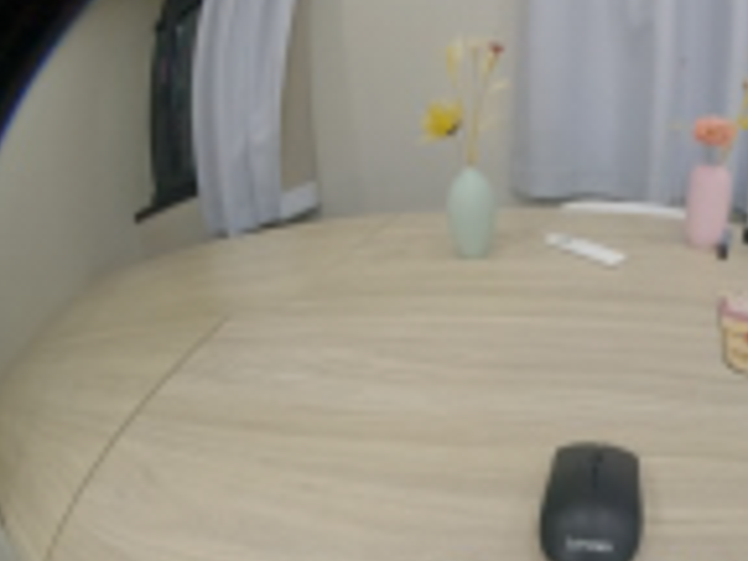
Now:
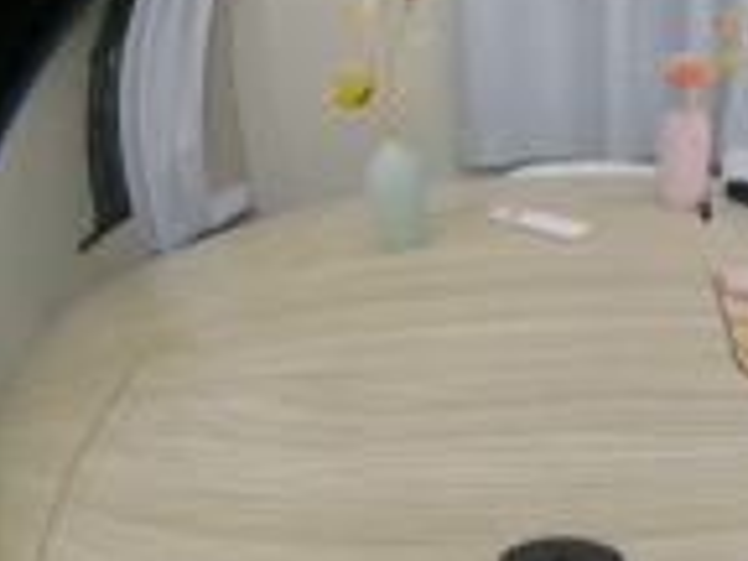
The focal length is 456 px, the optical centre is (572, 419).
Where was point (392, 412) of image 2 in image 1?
[468, 367]
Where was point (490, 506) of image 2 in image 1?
[539, 426]
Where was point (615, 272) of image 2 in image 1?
[641, 292]
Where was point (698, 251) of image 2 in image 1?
[711, 282]
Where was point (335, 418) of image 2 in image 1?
[423, 367]
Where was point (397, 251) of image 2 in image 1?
[467, 260]
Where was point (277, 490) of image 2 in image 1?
[376, 408]
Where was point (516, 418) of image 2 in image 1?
[560, 378]
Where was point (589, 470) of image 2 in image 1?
[609, 412]
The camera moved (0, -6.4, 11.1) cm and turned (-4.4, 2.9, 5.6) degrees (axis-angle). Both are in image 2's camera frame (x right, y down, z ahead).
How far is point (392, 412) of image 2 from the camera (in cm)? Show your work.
Same point in image 1: (468, 367)
Lens distortion: too large to triangulate
Depth: about 28.9 cm
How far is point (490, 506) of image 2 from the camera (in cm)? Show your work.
Same point in image 1: (539, 426)
Lens distortion: small
Without the rotation = (539, 426) rotated by (4.4, -2.9, -5.6) degrees = (515, 395)
Shift in y = 395 - 506 = -111 px
Pixels from centre = 395 - 419 = -24 px
Depth = (focal length * move down - pixels from centre * move ahead) / shift = (456 * (-6.4) - (-24) * 11.1) / (-111) = (-2918.4 - (-266.4)) / (-111) = -2652 / (-111) = 23.9 cm
